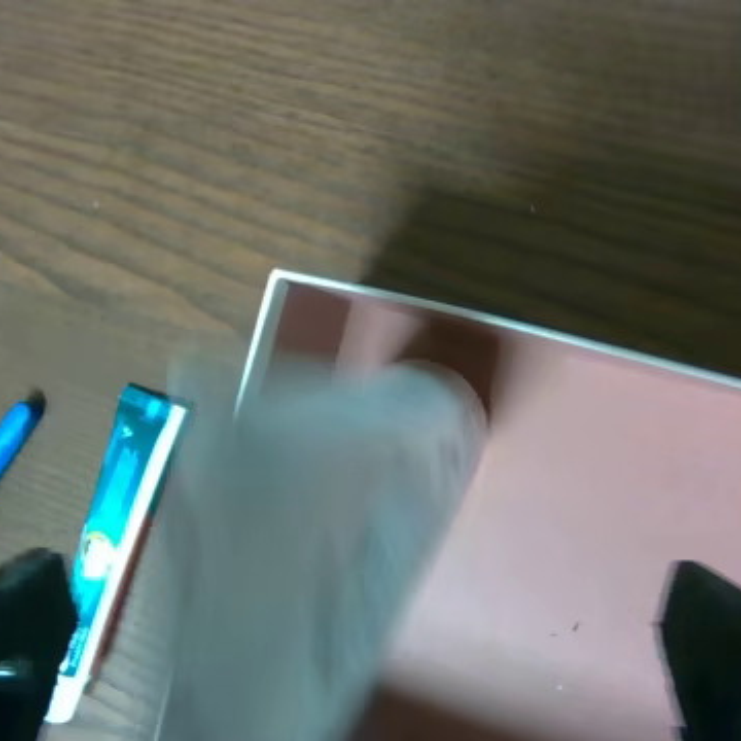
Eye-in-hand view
Seen from the wrist camera, if a straight sideways move brings the gripper against the teal Colgate toothpaste tube, which side of the teal Colgate toothpaste tube, left or right, stays untouched?
(a) left
(b) right
a
If this image were rotated 180 degrees, which side of the teal Colgate toothpaste tube would the gripper be on, right or left?
(a) right
(b) left
b
